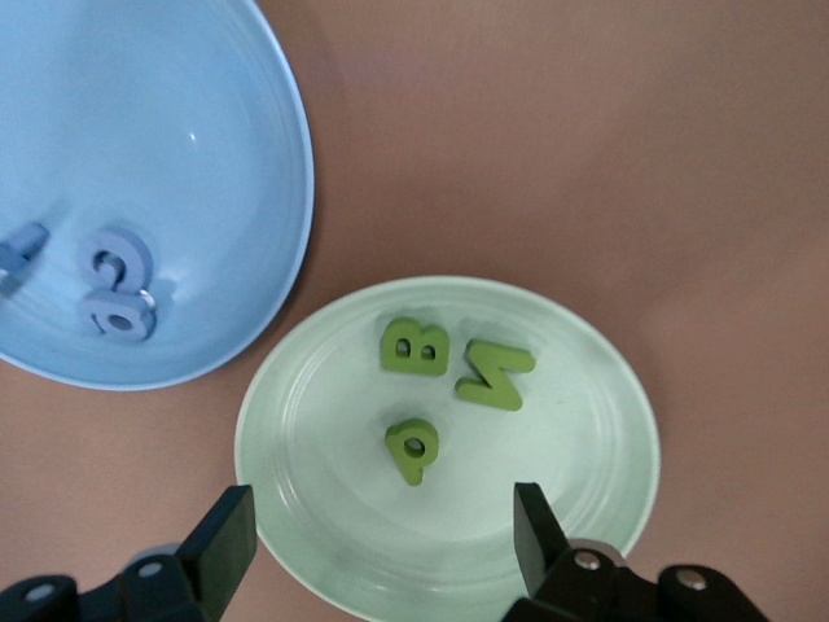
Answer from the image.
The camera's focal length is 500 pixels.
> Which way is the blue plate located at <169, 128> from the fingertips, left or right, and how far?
Around 9.5cm left.
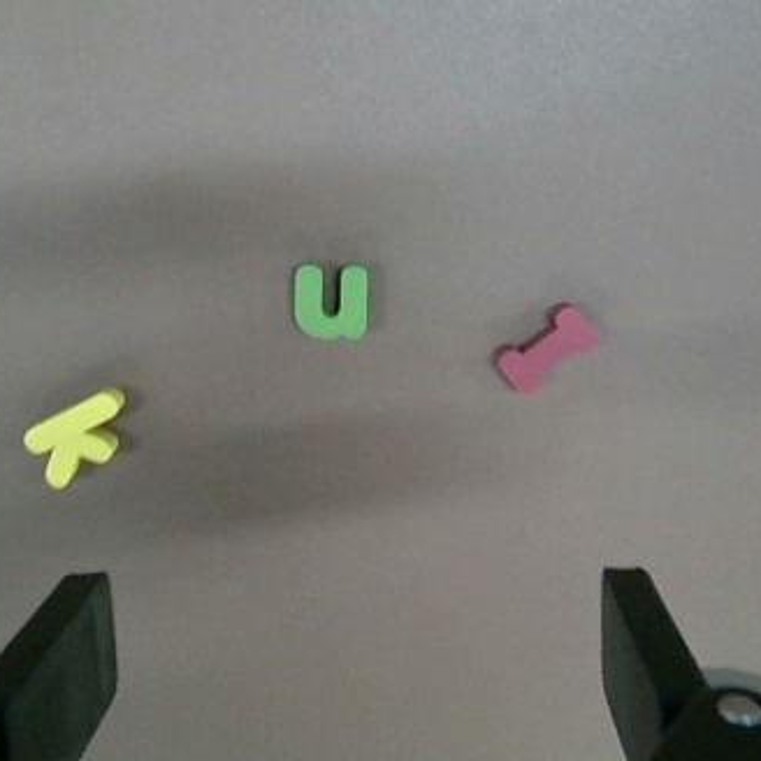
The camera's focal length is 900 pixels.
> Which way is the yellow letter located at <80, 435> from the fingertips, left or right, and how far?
Around 9.8cm left.
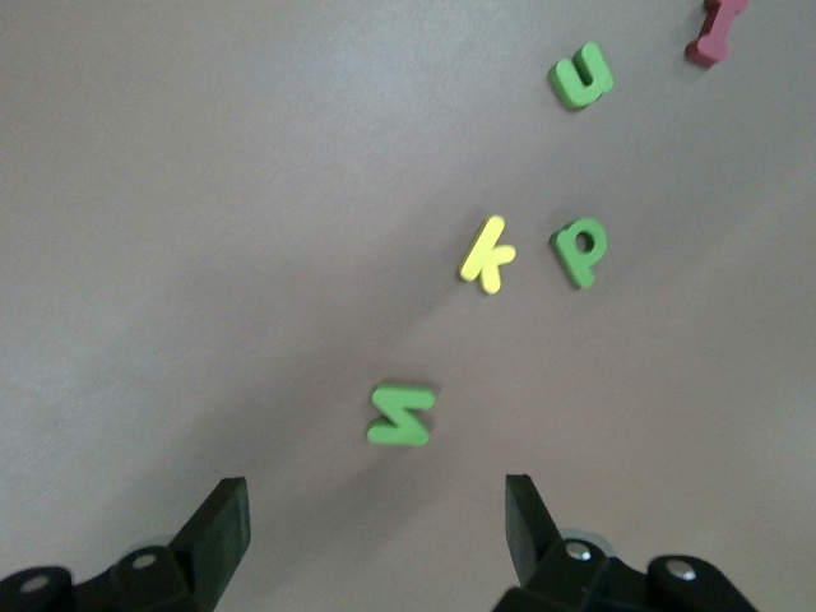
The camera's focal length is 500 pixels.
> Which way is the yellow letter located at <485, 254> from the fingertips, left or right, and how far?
Around 4.8cm right.
